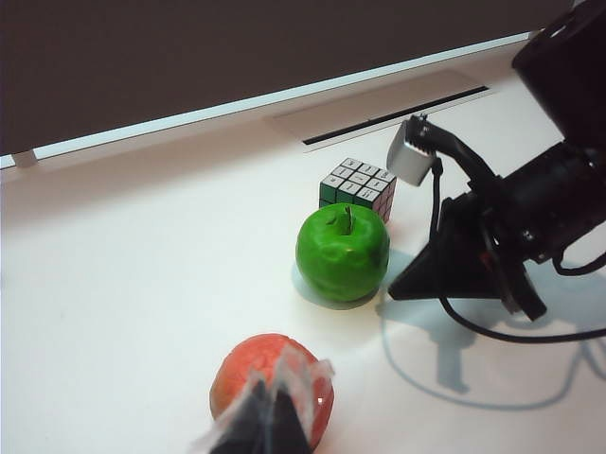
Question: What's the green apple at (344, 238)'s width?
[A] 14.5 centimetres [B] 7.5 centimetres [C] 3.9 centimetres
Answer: [B] 7.5 centimetres

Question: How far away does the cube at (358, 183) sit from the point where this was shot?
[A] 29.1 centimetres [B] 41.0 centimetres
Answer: [B] 41.0 centimetres

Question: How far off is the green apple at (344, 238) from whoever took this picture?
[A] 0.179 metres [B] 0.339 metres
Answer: [B] 0.339 metres

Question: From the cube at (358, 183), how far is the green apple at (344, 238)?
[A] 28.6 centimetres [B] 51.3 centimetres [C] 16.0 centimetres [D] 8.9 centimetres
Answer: [D] 8.9 centimetres

